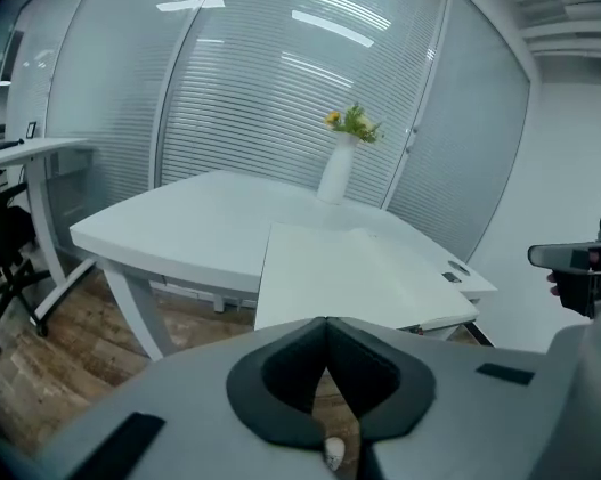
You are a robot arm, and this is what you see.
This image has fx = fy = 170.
From the camera, the point at (318, 106) is more distant than the point at (363, 284) by 39 cm.
Taking depth into account, the point at (327, 91) and the point at (336, 251) are 67 cm apart.
The point at (206, 273) appears at a camera distance of 16 cm.
The range from the camera to the point at (327, 91) is 53 cm.
The distance from the camera to the point at (324, 232) comes out to 28 cm.
Of the pair the point at (196, 278) and the point at (336, 251), the one farther out is the point at (336, 251).
Going straight from the point at (318, 106) to the point at (206, 273) covers 69 cm.
